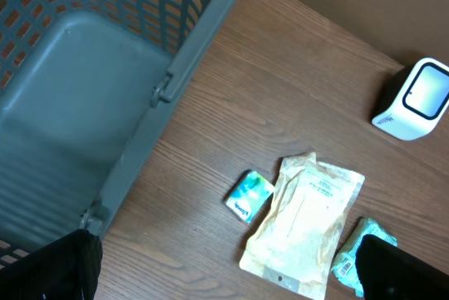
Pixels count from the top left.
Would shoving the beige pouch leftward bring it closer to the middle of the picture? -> yes
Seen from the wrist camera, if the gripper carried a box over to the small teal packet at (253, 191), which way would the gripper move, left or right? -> right
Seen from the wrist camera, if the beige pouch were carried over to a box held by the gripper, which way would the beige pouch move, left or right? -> left
